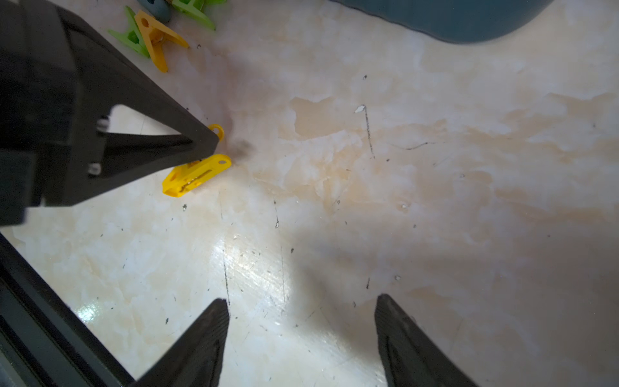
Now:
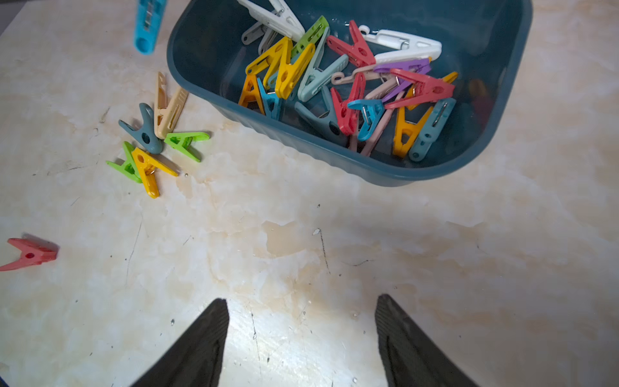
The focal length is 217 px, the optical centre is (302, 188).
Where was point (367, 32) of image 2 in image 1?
out of view
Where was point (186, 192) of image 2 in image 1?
[198, 66]
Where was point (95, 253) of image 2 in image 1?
hidden
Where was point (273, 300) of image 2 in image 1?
[300, 187]
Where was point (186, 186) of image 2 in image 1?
[198, 60]
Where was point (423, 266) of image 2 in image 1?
[506, 150]
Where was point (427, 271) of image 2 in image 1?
[510, 156]
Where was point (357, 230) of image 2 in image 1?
[414, 106]
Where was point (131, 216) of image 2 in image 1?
hidden
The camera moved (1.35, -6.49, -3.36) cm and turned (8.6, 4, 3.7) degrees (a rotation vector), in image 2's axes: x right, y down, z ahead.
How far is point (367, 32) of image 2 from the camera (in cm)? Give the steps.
Same point in image 1: out of view, so can't triangulate
Depth by eye ≈ 21.9 cm
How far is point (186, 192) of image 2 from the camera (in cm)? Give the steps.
Same point in image 1: (198, 66)
Lens distortion: small, but non-square pixels can throw off triangulation
Depth by eye ≈ 22.0 cm
